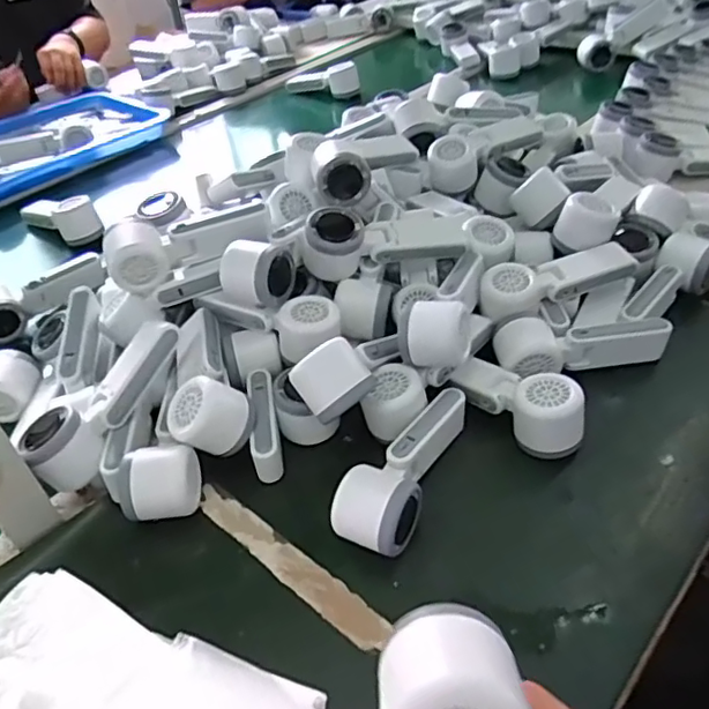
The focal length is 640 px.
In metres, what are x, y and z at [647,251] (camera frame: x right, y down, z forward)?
(0.323, -0.114, 0.709)

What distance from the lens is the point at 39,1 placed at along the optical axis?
1.556m

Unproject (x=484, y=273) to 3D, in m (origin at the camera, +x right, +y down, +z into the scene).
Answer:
(0.131, -0.082, 0.649)

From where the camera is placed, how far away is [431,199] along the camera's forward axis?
2.505 ft

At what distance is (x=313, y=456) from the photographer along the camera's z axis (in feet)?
1.950

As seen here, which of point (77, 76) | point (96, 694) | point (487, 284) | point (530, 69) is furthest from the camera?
point (77, 76)

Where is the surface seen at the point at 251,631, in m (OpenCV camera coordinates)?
(-0.075, 0.201, 0.466)

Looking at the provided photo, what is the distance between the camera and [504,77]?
1259 mm

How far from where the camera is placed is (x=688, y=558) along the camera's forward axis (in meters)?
0.466

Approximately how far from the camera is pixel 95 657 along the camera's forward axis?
403mm

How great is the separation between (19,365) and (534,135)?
0.652m

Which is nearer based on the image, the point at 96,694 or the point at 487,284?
the point at 96,694

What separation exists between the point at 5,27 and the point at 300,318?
4.776 ft

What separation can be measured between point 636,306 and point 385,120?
1.370 ft

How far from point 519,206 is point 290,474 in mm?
411

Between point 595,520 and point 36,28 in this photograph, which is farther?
point 36,28

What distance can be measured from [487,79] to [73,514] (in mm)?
1117

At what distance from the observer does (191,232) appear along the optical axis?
2.100 ft

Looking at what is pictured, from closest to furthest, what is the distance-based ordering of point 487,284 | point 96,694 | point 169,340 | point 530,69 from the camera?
point 96,694 → point 169,340 → point 487,284 → point 530,69

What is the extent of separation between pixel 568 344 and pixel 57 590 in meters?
0.474

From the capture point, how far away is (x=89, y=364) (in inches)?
25.04

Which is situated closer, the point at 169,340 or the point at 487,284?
the point at 169,340

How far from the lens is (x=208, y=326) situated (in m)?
0.619
